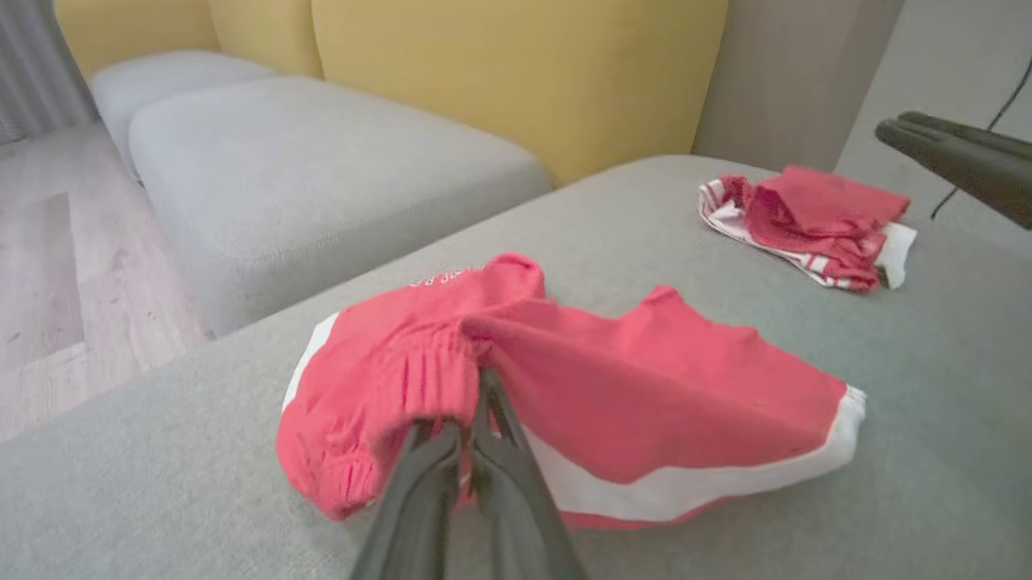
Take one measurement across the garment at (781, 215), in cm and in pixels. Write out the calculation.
Real size ≈ 20.1 cm
Edge pixels: (699, 191), (905, 253)
Size in pixels = √((905 − 699)² + (253 − 191)²) = 215 px
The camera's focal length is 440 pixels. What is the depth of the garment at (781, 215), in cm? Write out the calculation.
Depth = focal length × real size / size in pixels = 440 × 20.1 / 215 = 41.1 cm
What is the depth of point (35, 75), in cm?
231.7
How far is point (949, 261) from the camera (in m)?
0.399
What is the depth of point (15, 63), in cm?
223.9
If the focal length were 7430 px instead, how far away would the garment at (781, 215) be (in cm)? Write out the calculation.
Depth = focal length × real size / size in pixels = 7430 × 20.1 / 215 = 694.6 cm
